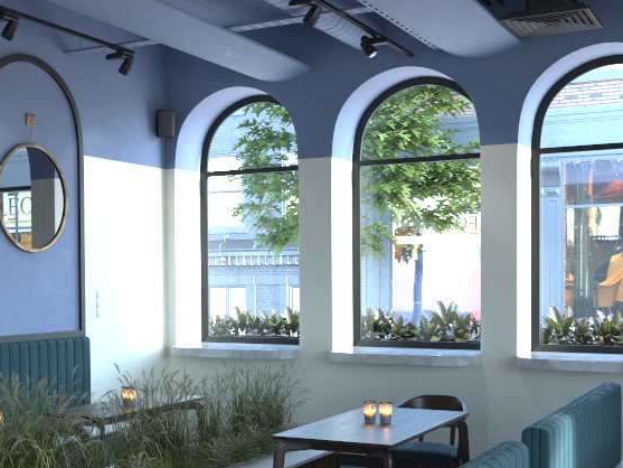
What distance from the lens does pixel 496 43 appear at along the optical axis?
25.8 ft

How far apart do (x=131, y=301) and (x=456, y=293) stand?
2.89m

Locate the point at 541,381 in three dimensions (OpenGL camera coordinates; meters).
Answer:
(1.80, -1.16, -7.93)

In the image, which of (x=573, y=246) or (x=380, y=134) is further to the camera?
(x=380, y=134)

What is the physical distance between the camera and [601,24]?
750 centimetres

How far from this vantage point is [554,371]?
7902 millimetres

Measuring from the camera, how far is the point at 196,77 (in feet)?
30.7

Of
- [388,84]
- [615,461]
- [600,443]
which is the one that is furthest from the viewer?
[388,84]

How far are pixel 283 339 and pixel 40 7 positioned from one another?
372 cm

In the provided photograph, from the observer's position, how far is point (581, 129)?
840 centimetres

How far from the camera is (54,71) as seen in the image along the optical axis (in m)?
7.97

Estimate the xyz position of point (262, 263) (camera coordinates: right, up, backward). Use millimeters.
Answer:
(-476, -286, -9554)

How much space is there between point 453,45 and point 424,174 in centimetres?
144

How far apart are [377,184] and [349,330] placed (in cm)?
135

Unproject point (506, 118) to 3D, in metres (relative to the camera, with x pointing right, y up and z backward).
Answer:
(1.53, 0.91, -8.15)

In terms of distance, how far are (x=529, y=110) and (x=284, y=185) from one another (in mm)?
2387

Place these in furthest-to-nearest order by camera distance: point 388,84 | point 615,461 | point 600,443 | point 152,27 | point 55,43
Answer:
point 388,84 → point 55,43 → point 152,27 → point 615,461 → point 600,443

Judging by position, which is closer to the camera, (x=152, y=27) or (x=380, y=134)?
(x=152, y=27)

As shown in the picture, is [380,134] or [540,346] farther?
[380,134]

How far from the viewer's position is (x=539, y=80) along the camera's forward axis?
812 centimetres

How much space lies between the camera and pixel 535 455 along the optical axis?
4466 mm

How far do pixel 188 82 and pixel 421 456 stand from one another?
4450 millimetres

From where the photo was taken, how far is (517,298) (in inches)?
317
